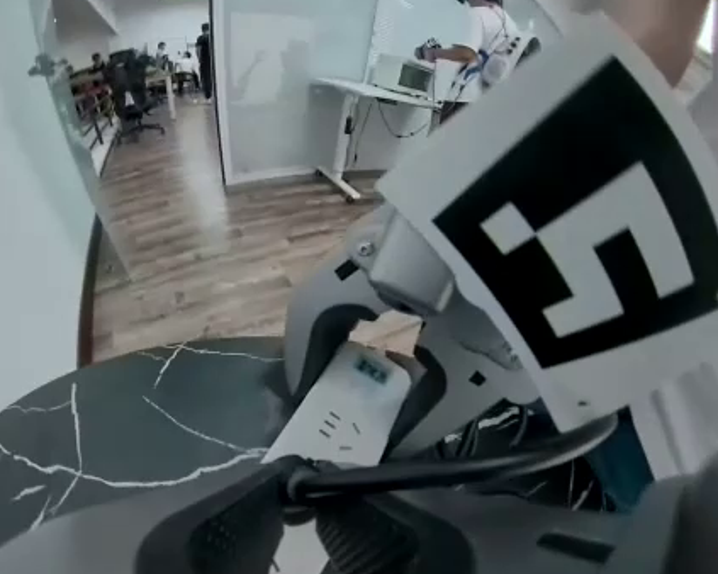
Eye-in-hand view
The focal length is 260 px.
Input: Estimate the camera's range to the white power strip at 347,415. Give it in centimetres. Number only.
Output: 14.0
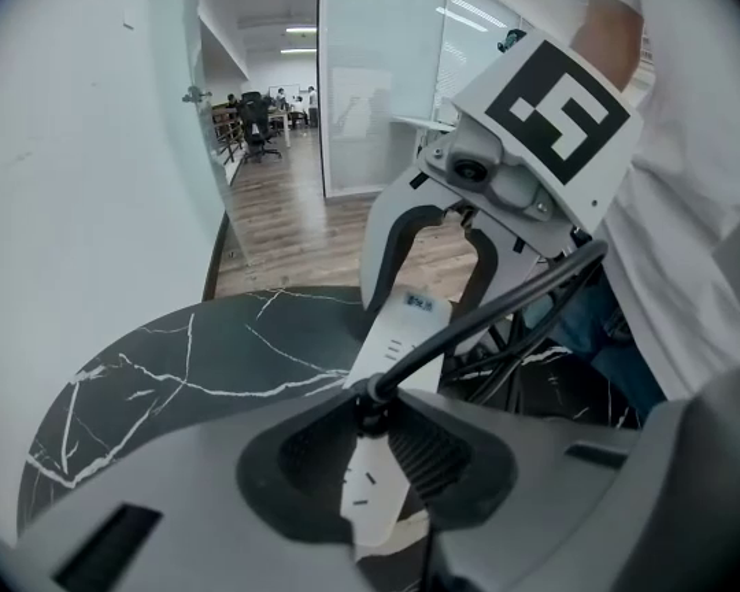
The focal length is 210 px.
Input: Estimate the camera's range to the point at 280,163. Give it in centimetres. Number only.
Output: 259.2
